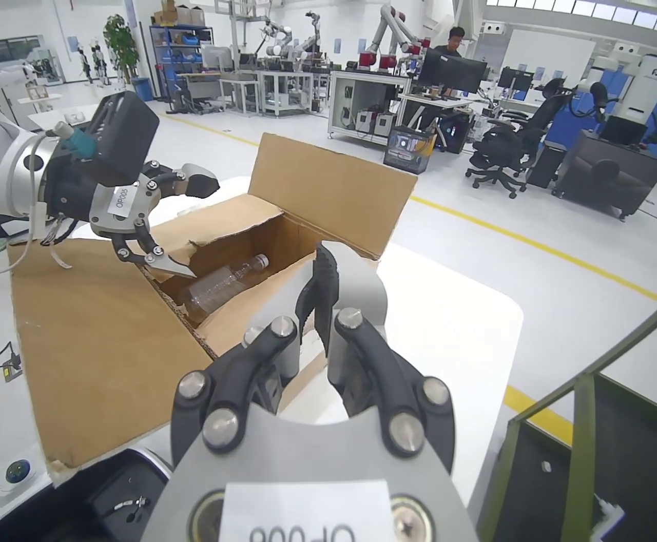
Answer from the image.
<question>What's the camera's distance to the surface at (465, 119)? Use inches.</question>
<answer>Around 131.7in.</answer>
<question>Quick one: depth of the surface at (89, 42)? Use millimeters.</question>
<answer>Somewhere near 4793mm.</answer>
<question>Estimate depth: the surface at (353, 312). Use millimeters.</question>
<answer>Depth: 88mm.</answer>
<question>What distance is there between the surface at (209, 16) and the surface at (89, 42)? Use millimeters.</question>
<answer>Best guess: 2728mm.</answer>
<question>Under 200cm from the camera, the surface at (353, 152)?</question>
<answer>no</answer>
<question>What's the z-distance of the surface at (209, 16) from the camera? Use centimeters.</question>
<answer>Its depth is about 487.7cm.</answer>
